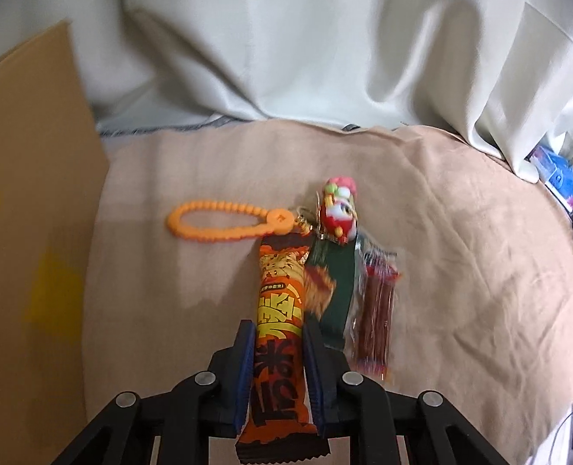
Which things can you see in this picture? Wrapped bars, a dark green packet, a keychain, black gripper fingers, pale cloth
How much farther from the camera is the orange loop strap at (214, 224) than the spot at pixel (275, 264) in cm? Roughly 5.5 centimeters
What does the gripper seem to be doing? Picking up a wrapped bar
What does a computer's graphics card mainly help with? Drawing images on the screen
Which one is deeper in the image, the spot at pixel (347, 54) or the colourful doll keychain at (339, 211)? The spot at pixel (347, 54)
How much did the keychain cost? I can't tell the keychain's price from a photo.
